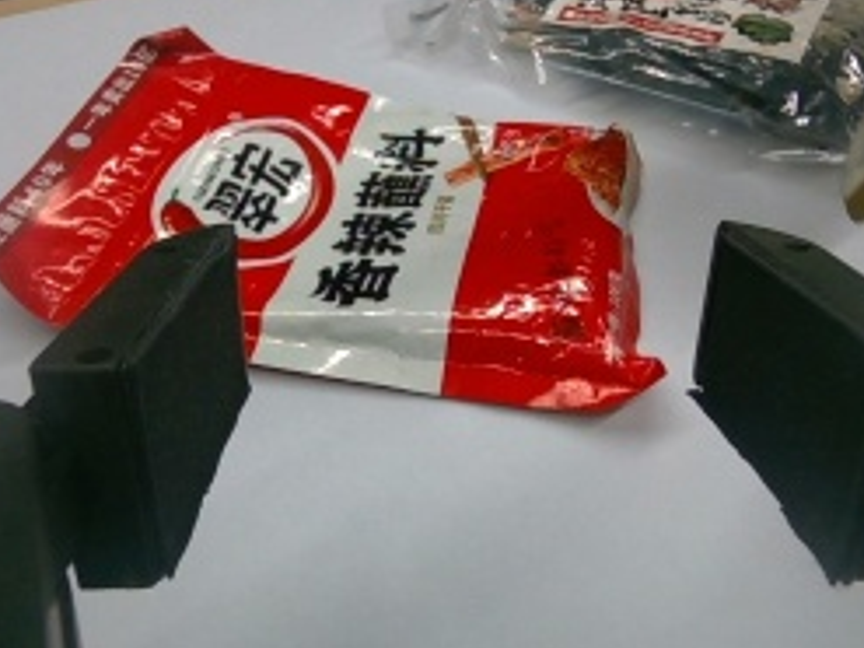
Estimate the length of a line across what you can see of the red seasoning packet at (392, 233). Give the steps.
Physical size ≈ 21.4 cm
Opposite edges: (38, 159), (634, 284)
Size in the image = √((634 − 38)² + (284 − 159)²) = 609 px
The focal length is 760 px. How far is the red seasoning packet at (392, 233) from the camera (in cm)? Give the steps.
Depth = focal length × physical size ÷ size in the image = 760 × 21.4 ÷ 609 = 26.7 cm
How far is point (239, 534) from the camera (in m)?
0.20
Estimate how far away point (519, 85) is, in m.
0.36
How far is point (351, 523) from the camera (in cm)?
19.8
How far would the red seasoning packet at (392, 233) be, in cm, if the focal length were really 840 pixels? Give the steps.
Depth = focal length × physical size ÷ size in the image = 840 × 21.4 ÷ 609 = 29.5 cm
